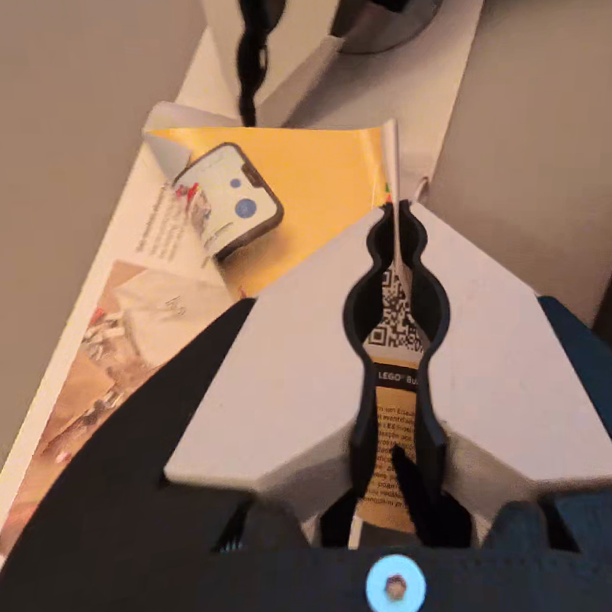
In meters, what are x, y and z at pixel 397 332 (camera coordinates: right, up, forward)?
(0.037, -0.009, 0.183)

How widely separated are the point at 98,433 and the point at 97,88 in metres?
0.216

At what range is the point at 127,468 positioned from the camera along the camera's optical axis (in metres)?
0.073

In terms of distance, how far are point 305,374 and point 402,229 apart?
57 millimetres

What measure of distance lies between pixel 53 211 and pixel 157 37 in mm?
96

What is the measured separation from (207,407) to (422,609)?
0.042 meters

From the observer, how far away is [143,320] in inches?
8.95

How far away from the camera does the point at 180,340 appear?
0.732 feet

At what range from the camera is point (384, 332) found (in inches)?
7.20

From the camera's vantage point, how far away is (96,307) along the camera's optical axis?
0.761 feet

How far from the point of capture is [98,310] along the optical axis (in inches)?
9.12

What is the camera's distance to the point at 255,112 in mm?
199

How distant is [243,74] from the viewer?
192 mm

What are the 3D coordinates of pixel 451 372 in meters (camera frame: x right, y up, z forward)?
(0.024, -0.011, 0.077)

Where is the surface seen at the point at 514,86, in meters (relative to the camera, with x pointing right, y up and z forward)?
(0.099, 0.105, 0.203)

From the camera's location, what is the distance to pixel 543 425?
2.63 inches
